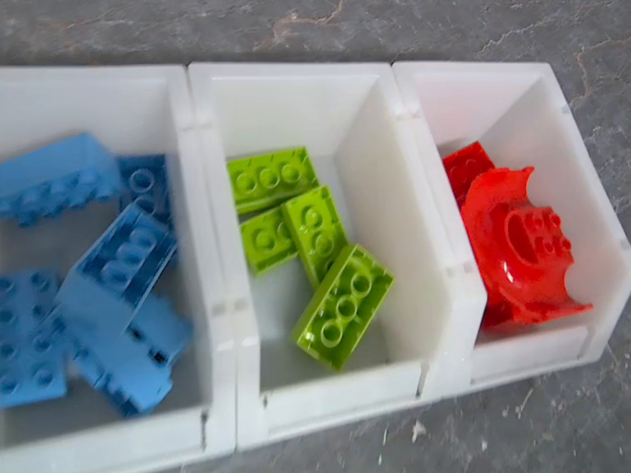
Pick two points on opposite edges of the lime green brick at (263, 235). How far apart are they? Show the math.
Physical size ≈ 3.1 cm
Edges: (255, 217), (276, 265)
Size in the image = √((276 − 255)² + (265 − 217)²) = 52 px
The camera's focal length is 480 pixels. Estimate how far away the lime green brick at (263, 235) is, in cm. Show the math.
Distance = focal length × physical size / size in the image = 480 × 3.1 / 52 = 28.6 cm
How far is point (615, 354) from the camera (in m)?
0.357
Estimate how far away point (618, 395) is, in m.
0.346
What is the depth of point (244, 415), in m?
0.230
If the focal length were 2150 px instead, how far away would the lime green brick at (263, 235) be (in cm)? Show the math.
Distance = focal length × physical size / size in the image = 2150 × 3.1 / 52 = 128.2 cm
